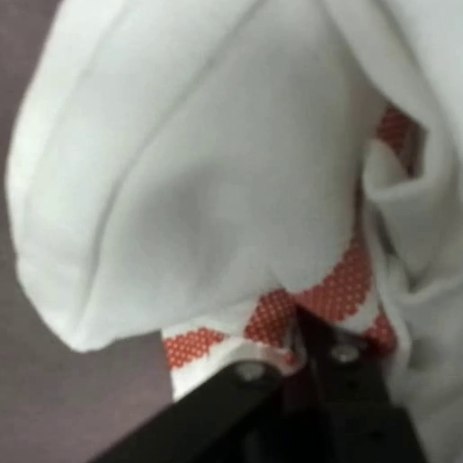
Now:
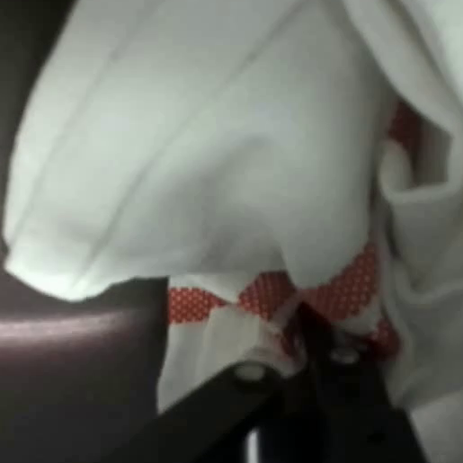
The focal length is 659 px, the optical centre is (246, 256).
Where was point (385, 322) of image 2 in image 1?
moved
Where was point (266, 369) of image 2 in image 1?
on the gripper
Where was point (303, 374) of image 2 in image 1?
on the gripper
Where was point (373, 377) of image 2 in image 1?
on the gripper
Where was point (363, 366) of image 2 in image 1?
on the gripper
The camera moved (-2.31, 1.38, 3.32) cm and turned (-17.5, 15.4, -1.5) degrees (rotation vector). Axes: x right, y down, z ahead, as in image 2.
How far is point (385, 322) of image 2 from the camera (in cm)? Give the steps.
Match in image 1: it moved, so can't triangulate
Estimated depth ≈ 13.2 cm
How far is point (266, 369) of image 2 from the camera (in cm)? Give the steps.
Match in image 1: it moves with the camera, so can't triangulate
Estimated depth ≈ 12.4 cm
